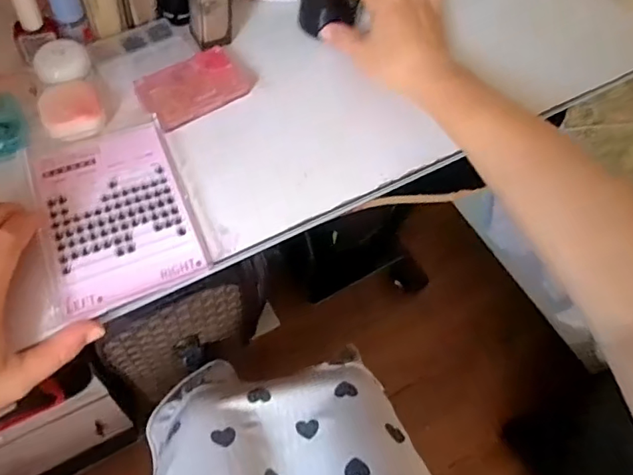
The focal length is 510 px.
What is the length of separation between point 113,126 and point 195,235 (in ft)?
0.403

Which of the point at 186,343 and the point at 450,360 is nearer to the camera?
the point at 186,343

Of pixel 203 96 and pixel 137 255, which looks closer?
pixel 137 255

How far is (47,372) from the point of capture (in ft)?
1.008

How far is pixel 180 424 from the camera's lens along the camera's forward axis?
593 millimetres

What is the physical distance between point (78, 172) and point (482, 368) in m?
1.014

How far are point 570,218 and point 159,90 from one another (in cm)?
31.8

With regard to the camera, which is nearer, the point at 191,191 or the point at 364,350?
the point at 191,191

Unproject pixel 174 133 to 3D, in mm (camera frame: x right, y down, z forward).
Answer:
(-117, -86, 400)

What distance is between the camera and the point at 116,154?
38.5 cm

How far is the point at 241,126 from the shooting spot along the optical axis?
41.4 cm

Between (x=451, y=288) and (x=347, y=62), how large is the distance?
83.9 centimetres

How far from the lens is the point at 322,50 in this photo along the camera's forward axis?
1.510ft

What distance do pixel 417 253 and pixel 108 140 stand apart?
929mm

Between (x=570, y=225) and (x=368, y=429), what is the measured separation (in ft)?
1.271

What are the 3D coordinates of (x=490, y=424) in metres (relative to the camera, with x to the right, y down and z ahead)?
(0.354, 0.378, 1.175)

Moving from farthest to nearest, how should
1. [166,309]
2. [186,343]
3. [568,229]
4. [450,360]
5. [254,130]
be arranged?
[450,360], [186,343], [166,309], [254,130], [568,229]

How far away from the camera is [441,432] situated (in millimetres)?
1226

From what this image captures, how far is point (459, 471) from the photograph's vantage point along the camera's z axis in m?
1.197

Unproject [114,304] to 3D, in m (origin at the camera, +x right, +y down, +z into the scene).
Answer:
(-0.135, 0.043, 0.334)

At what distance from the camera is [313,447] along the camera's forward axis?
61.6cm

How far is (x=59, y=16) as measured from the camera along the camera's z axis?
0.390 m

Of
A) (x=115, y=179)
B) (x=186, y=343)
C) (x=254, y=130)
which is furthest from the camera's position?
(x=186, y=343)
